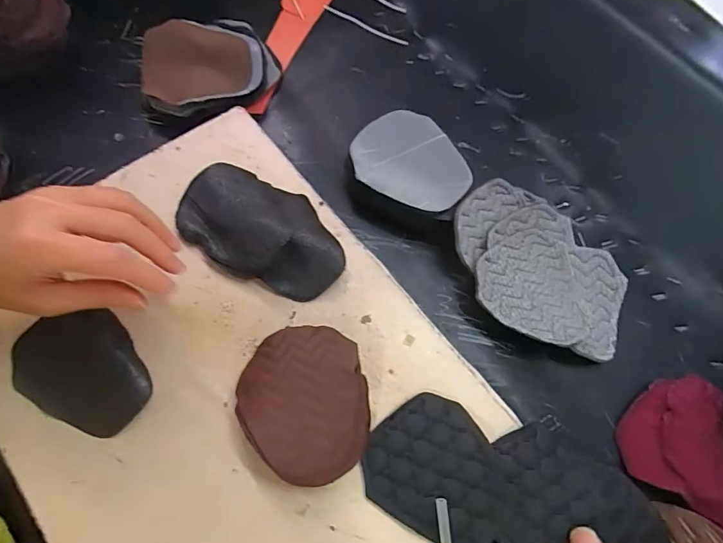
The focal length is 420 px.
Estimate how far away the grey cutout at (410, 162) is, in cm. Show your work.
Edges: (368, 124), (452, 209)
Real span ≈ 10.9 cm
Span in pixels = √((452 - 368)² + (209 - 124)²) = 120 px
Distance from the camera = focal length · real span / span in pixels = 420 · 10.9 / 120 = 38.1 cm
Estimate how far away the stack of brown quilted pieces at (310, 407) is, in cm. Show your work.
Edges: (302, 326), (302, 488)
Real span ≈ 11.1 cm
Span in pixels = 488 - 326 = 162 px
Distance from the camera = focal length · real span / span in pixels = 420 · 11.1 / 162 = 28.8 cm
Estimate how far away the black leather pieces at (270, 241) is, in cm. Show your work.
Edges: (181, 197), (344, 270)
Real span ≈ 14.1 cm
Span in pixels = √((344 - 181)² + (270 - 197)²) = 179 px
Distance from the camera = focal length · real span / span in pixels = 420 · 14.1 / 179 = 33.1 cm
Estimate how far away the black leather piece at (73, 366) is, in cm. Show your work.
Edges: (12, 381), (152, 381)
Real span ≈ 10.0 cm
Span in pixels = 152 - 12 = 140 px
Distance from the camera = focal length · real span / span in pixels = 420 · 10.0 / 140 = 30.0 cm
